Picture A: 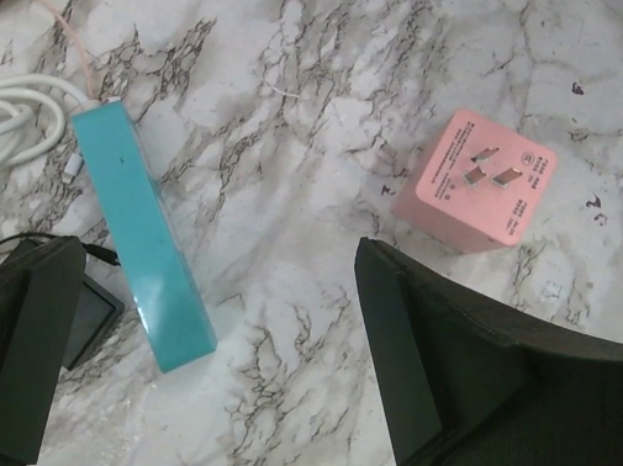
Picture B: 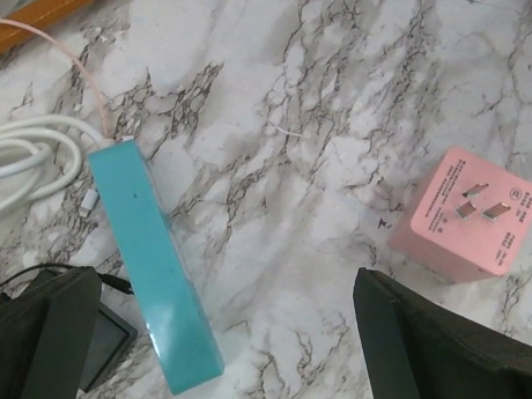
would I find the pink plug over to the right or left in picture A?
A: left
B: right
B
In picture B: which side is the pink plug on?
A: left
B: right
B
